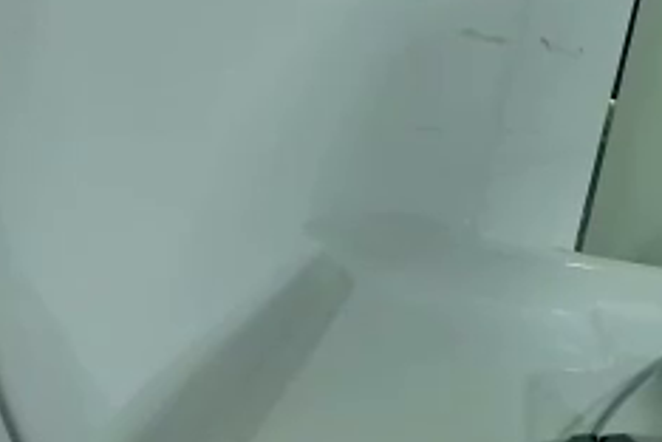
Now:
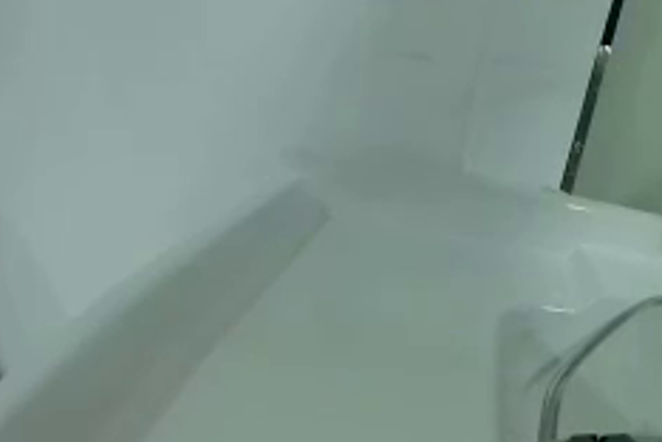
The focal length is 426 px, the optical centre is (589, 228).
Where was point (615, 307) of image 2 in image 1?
[634, 365]
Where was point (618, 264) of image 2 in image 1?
[632, 321]
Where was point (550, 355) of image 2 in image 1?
[572, 414]
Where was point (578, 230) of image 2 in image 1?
[593, 289]
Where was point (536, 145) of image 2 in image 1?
[549, 210]
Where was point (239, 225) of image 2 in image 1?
[271, 301]
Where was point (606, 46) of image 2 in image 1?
[613, 103]
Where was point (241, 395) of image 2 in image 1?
out of view
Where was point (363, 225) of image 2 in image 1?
[386, 292]
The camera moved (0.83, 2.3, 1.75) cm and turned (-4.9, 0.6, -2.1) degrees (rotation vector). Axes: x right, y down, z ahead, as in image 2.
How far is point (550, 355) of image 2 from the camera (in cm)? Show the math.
Match in image 1: (572, 414)
Lens distortion: too large to triangulate
Depth by eye ≈ 28.5 cm
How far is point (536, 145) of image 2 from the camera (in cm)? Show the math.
Match in image 1: (549, 210)
Lens distortion: small
Without the rotation = (549, 210) rotated by (4.9, -0.6, 2.1) degrees = (546, 172)
Parallax in y = 172 − 145 = 27 px
Pixels from centre = 172 − 228 = -56 px
Depth = (focal length × move down − pixels from centre × move ahead) / parallax = (426 × 2.3 − (-56) × 1.75) / 27 = (979.8 − (-98)) / 27 = 1077.8 / 27 = 39.9 cm
